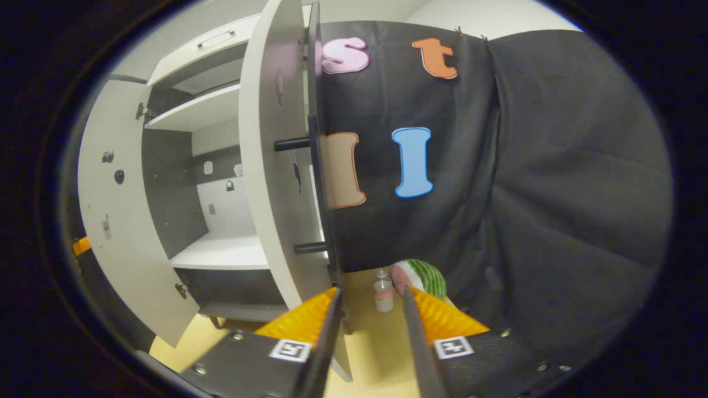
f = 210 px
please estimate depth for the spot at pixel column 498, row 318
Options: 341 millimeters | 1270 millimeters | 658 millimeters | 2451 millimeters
658 millimeters
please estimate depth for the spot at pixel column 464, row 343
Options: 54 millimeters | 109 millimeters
54 millimeters
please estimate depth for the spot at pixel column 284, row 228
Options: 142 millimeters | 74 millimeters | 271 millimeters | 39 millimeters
142 millimeters
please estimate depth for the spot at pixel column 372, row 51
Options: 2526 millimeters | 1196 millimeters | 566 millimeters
566 millimeters
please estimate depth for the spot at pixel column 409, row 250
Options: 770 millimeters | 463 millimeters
770 millimeters
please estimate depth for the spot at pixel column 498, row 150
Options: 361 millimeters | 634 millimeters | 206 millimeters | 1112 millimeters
634 millimeters
